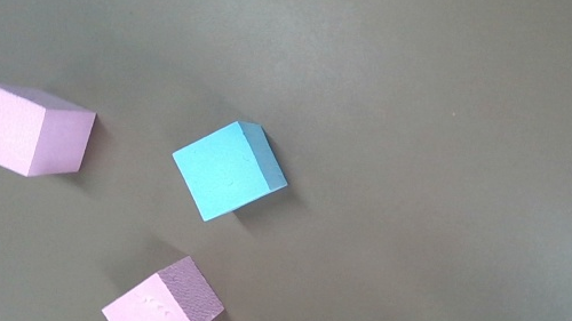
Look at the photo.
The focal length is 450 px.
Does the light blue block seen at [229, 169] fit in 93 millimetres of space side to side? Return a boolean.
true
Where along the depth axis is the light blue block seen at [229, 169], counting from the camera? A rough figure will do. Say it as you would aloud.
three hundred forty millimetres
